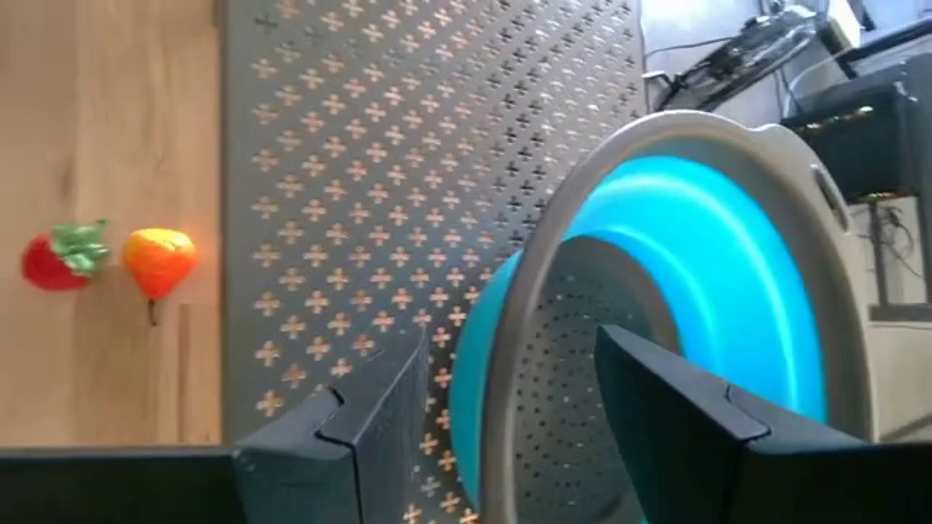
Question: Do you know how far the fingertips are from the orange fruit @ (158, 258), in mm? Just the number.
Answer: 205

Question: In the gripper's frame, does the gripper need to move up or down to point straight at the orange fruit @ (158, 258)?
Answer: down

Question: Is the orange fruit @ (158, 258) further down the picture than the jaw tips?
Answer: no

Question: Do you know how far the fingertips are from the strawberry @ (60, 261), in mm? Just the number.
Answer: 229

